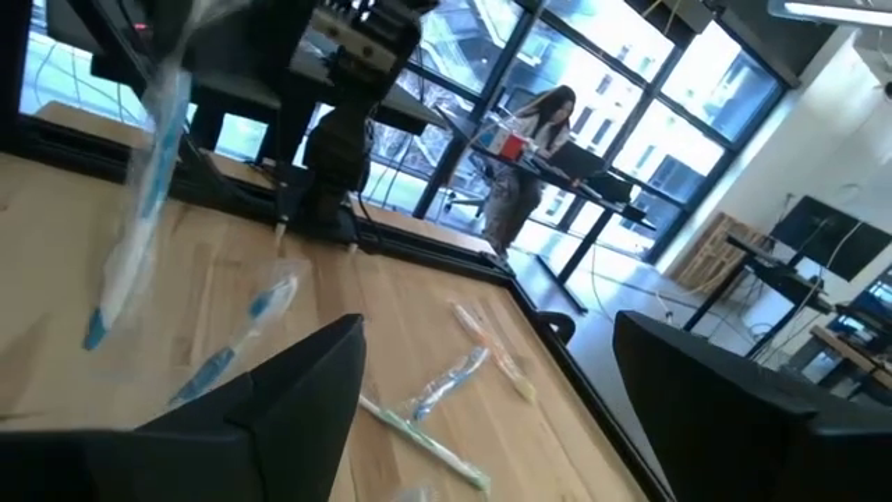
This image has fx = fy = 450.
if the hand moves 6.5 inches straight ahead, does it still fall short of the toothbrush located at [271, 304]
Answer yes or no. Yes.
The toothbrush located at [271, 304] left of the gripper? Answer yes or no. Yes.
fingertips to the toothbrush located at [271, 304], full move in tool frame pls Left 8.4 inches, then down 6.8 inches, then forward 13.6 inches.
